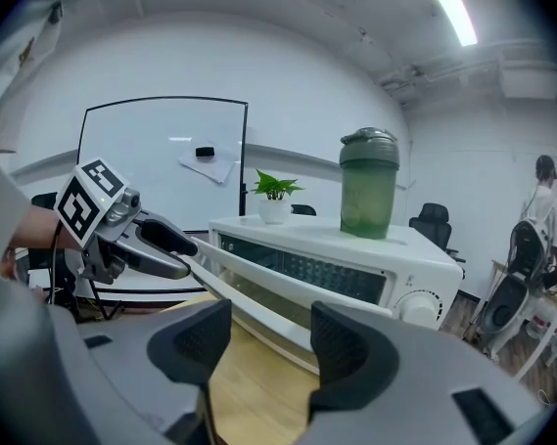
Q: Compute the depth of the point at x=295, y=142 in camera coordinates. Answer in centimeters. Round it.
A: Approx. 123cm
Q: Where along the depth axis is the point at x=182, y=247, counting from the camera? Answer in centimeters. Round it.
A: Approx. 21cm
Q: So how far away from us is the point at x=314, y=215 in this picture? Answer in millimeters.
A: Approx. 1482mm
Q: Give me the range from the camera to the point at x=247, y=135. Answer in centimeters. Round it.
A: Approx. 105cm
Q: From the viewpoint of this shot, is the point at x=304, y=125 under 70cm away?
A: No
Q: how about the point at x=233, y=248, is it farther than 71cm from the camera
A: No
